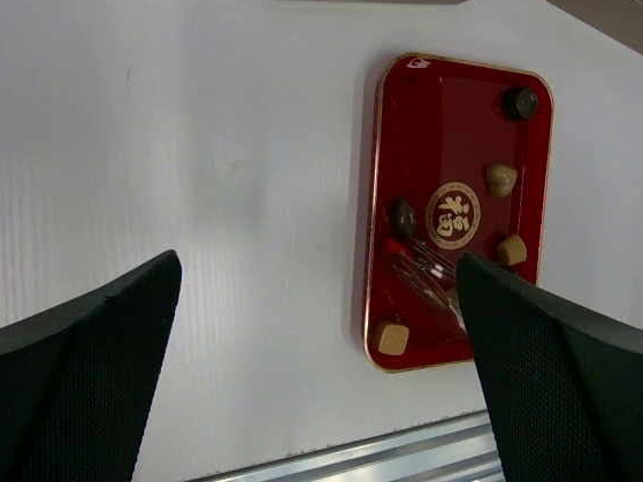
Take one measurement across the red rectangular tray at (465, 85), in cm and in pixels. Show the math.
Actual size ~ 24.0 cm
Edge pixels: (441, 365), (468, 62)
Apparent size = sqrt((468 - 441)**2 + (365 - 62)**2) = 304 px
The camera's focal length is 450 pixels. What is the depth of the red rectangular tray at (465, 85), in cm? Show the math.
Distance = focal length * actual size / apparent size = 450 * 24.0 / 304 = 35.5 cm
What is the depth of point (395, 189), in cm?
34.8
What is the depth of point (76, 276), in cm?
27.1
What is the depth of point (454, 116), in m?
0.363
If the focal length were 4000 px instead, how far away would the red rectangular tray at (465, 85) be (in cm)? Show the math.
Distance = focal length * actual size / apparent size = 4000 * 24.0 / 304 = 315.8 cm
